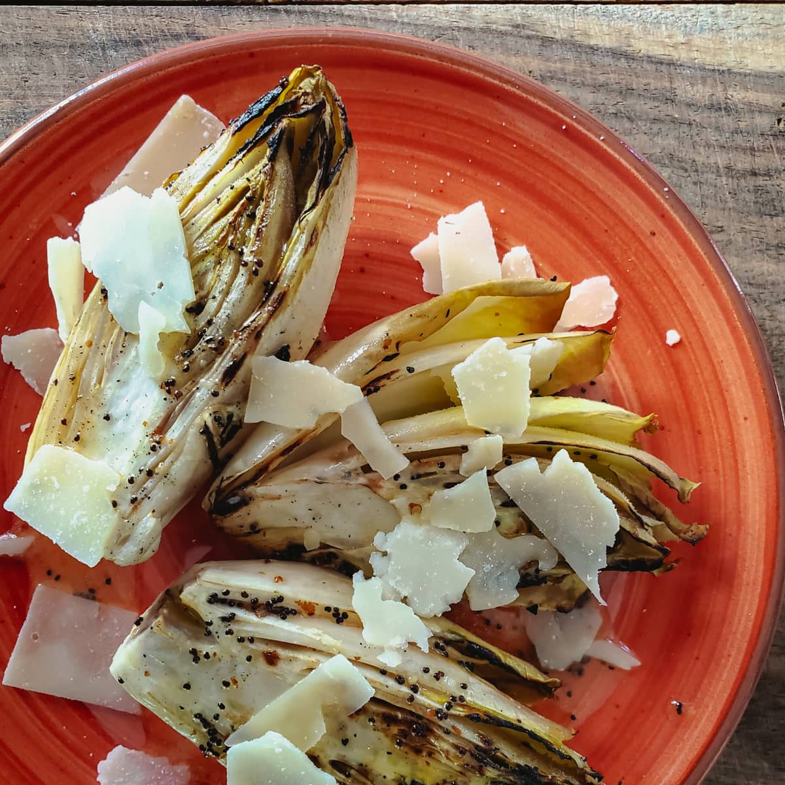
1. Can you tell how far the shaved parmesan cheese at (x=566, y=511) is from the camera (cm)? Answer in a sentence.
In this image, the depth of the shaved parmesan cheese at (x=566, y=511) is roughly 30.7 cm.
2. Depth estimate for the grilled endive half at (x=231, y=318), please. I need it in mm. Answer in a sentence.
From where the picture was taken, the grilled endive half at (x=231, y=318) is about 304 mm away.
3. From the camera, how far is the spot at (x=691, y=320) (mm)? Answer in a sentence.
The range from the camera to the spot at (x=691, y=320) is 345 mm.
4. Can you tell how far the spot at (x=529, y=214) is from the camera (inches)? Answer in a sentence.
The distance from the camera to the spot at (x=529, y=214) is 13.8 in.
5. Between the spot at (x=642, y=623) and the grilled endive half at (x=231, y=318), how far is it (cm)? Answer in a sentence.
The spot at (x=642, y=623) lies at a distance from the grilled endive half at (x=231, y=318) of about 15.2 cm.
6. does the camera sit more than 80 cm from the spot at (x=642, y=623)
No.
